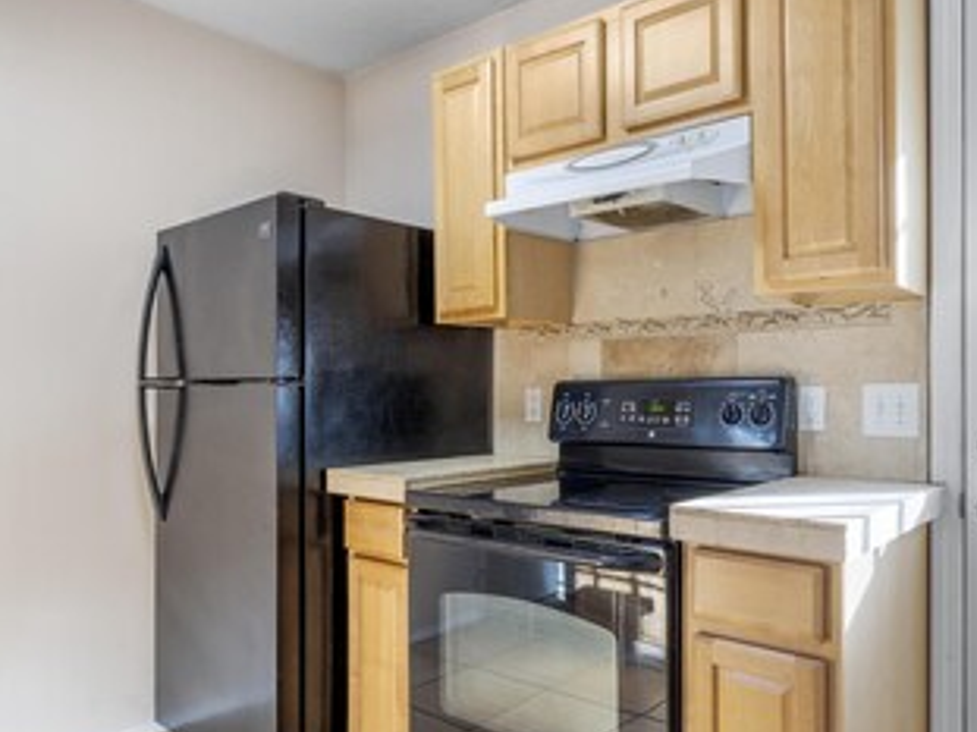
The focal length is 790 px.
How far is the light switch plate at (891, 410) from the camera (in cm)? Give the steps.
Edge pixels: (861, 410), (922, 410)
True span ≈ 14.6 cm
Span in pixels = 922 - 861 = 61 px
Distance = focal length × true span / span in pixels = 790 × 14.6 / 61 = 189.1 cm
